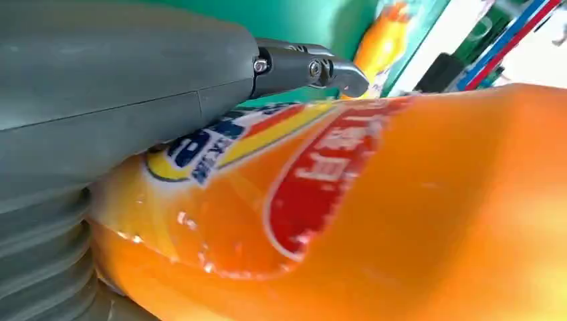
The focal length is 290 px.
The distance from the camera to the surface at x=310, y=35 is 37.9 cm.
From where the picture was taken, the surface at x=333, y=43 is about 43.2 cm away.
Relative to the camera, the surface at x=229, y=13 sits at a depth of 26.9 cm.
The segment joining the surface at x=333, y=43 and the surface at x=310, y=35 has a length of 6.6 cm.
